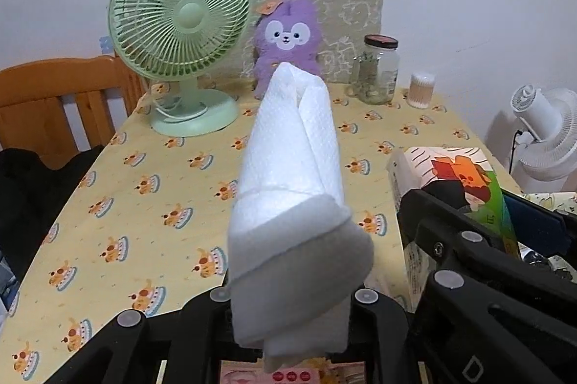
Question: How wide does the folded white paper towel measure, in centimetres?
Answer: 2.6 centimeters wide.

